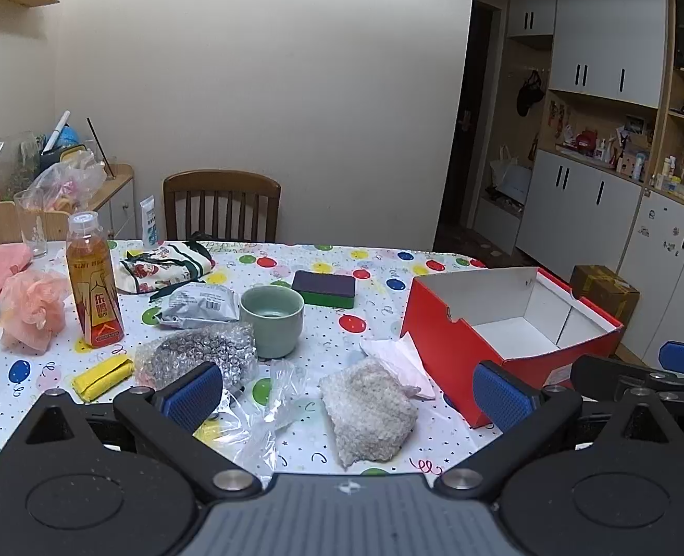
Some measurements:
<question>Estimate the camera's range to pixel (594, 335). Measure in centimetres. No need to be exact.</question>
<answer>51 centimetres or so.</answer>
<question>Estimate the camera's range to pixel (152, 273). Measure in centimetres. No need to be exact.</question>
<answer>61 centimetres or so.</answer>
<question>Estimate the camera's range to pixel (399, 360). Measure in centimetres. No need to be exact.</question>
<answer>52 centimetres or so.</answer>
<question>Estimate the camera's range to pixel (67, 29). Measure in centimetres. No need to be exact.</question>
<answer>92 centimetres or so.</answer>
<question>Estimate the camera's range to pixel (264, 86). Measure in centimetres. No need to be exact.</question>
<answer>123 centimetres or so.</answer>
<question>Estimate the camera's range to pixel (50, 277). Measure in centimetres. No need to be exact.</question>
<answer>44 centimetres or so.</answer>
